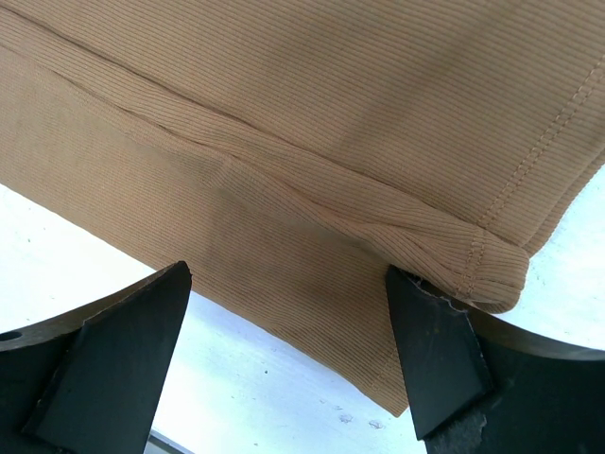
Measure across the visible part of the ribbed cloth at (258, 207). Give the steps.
Real span ≈ 22.8 cm
Endpoints: (46, 207), (566, 207)
Span in pixels = 566 - 46 = 520 px
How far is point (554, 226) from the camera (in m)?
0.122
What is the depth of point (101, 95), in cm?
15.4
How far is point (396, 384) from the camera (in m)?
0.155
